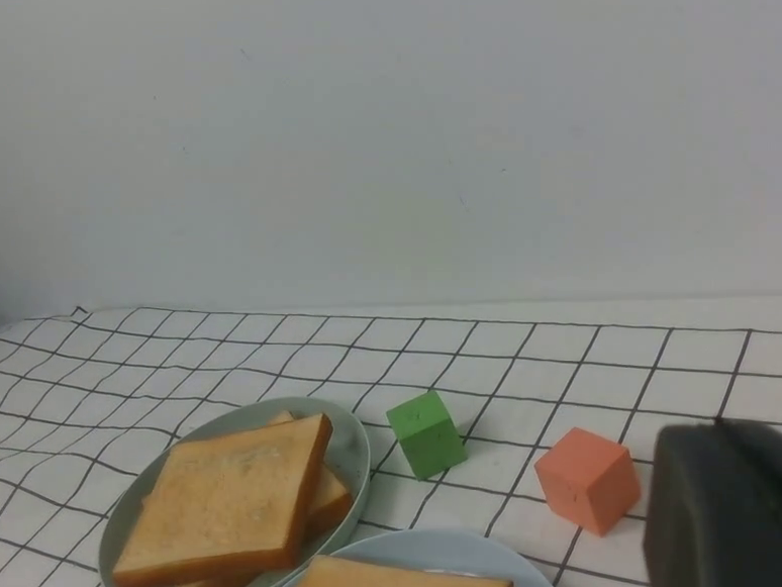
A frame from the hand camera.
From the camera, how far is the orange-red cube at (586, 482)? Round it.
I'd estimate 18 in.
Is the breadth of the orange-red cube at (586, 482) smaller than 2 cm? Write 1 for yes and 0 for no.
0
